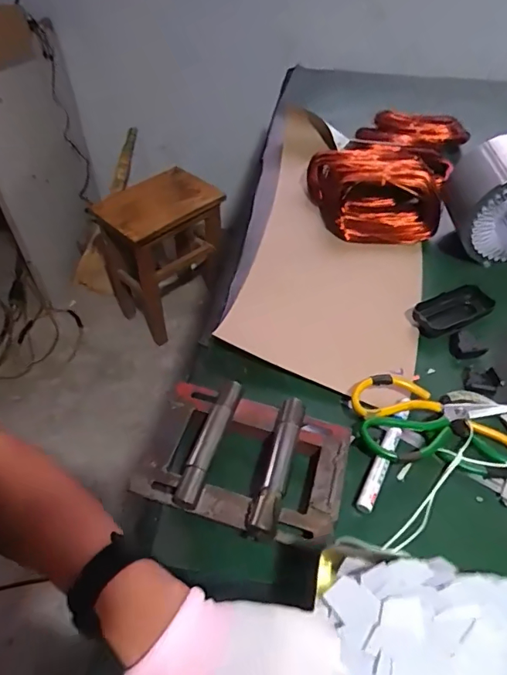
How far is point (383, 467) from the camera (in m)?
0.49
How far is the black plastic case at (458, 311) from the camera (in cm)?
64.9
